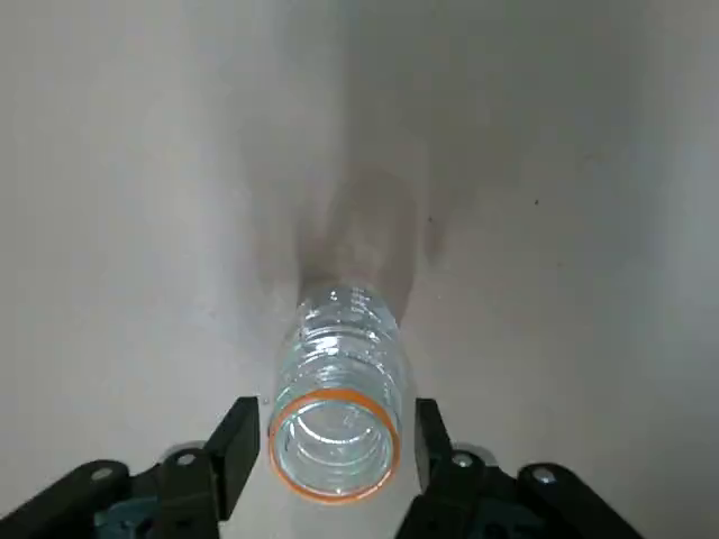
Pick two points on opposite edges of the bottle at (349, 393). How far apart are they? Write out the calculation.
Real span ≈ 4.6 cm
Opposite edges: (277, 388), (402, 398)
Apparent span = sqrt((402 - 277)^2 + (398 - 388)^2) = 125 px
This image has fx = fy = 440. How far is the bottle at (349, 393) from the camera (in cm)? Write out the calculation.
Depth = focal length * real span / apparent span = 440 * 4.6 / 125 = 16.2 cm
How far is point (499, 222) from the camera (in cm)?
21.5
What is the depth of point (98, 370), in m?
0.236
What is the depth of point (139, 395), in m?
0.240
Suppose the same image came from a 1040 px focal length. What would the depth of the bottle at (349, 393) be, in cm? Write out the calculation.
Depth = focal length * real span / apparent span = 1040 * 4.6 / 125 = 38.3 cm
